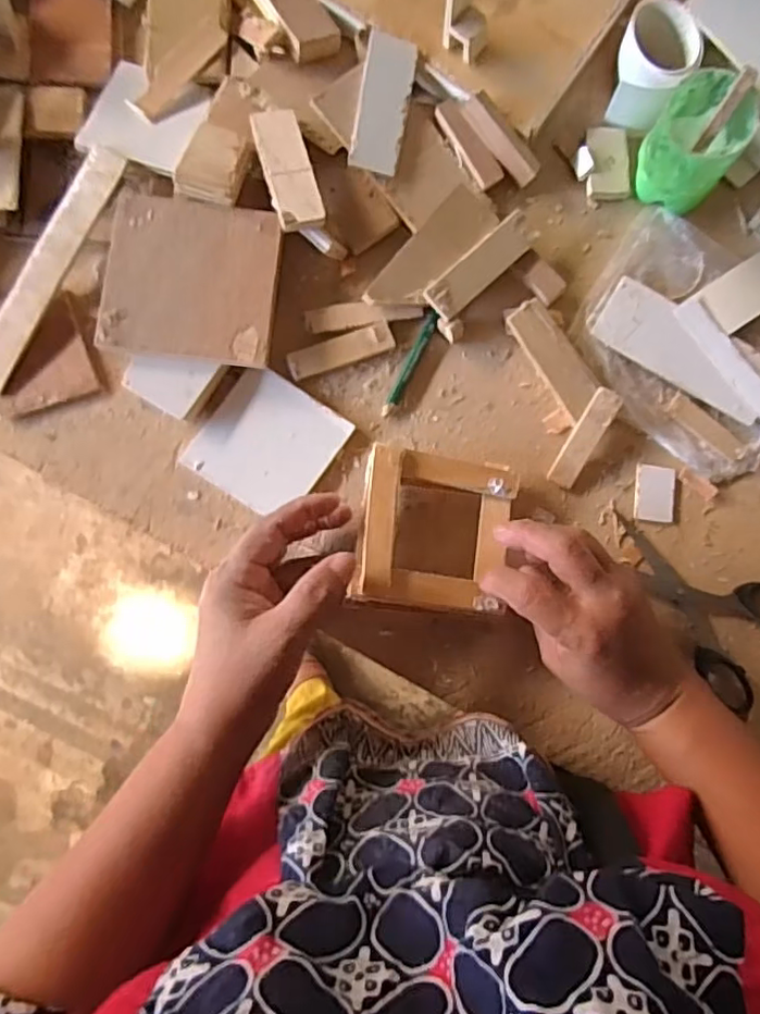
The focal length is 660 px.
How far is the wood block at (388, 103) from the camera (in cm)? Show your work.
Endpoints: (396, 36), (370, 172)
Real size ≈ 9.2 cm
Size in pixels = √((396 − 370)² + (172 − 36)²) = 138 px
Depth = focal length × real size ÷ size in pixels = 660 × 9.2 ÷ 138 = 44.0 cm
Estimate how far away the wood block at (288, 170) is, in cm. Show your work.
Endpoints: (269, 109), (305, 228)
Real size ≈ 7.9 cm
Size in pixels = √((305 − 269)² + (228 − 109)²) = 124 px
Depth = focal length × real size ÷ size in pixels = 660 × 7.9 ÷ 124 = 42.0 cm
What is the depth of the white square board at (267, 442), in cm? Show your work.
Endpoints: (212, 413), (318, 483)
Real size ≈ 8.1 cm
Size in pixels = √((318 − 212)² + (483 − 413)²) = 127 px
Depth = focal length × real size ÷ size in pixels = 660 × 8.1 ÷ 127 = 42.1 cm
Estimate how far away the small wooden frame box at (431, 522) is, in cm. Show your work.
Endpoints: (446, 457), (420, 610)
Real size ≈ 9.8 cm
Size in pixels = √((446 − 420)² + (610 − 457)²) = 155 px
Depth = focal length × real size ÷ size in pixels = 660 × 9.8 ÷ 155 = 41.7 cm
